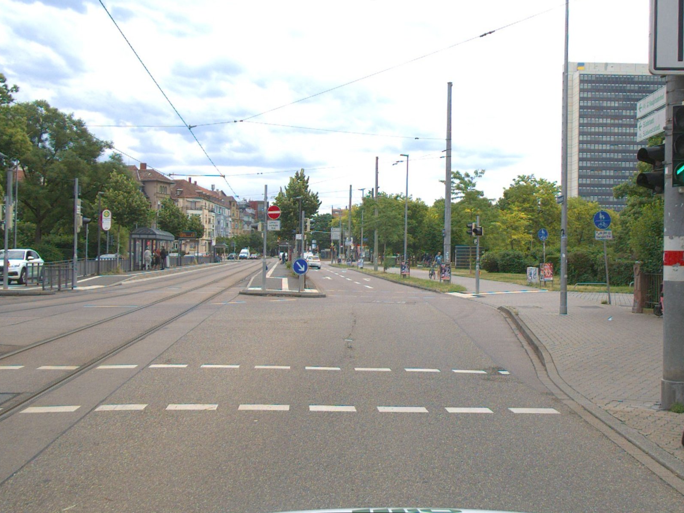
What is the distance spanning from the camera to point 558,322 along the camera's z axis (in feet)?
52.9

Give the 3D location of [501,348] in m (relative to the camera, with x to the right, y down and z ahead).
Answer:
(2.93, 1.61, 12.60)

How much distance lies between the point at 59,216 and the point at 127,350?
5915cm

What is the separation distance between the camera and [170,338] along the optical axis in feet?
42.0

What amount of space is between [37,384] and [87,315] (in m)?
9.48

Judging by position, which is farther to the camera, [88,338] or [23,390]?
[88,338]

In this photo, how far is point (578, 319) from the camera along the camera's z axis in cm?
1679

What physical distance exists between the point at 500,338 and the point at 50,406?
9.43m

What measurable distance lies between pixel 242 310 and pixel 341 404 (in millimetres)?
13003

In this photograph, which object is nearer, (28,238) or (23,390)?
(23,390)

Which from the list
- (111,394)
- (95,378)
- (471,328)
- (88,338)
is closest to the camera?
(111,394)

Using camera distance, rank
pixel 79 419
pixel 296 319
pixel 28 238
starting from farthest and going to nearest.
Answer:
pixel 28 238, pixel 296 319, pixel 79 419

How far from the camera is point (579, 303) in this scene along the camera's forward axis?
23.5m

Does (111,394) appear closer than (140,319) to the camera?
Yes

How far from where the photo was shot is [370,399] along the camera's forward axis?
7545 mm

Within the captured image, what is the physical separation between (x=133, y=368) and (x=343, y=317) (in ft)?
31.0

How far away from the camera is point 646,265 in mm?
18308

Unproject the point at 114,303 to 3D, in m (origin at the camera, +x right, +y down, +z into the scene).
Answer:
(-7.04, 1.39, 21.69)

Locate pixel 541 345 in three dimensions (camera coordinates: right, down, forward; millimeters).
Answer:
(3533, 1505, 12088)

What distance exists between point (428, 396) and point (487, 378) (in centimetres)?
174

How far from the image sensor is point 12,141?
1653 inches

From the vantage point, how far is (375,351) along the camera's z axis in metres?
11.7

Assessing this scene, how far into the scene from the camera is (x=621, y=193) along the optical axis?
4649cm
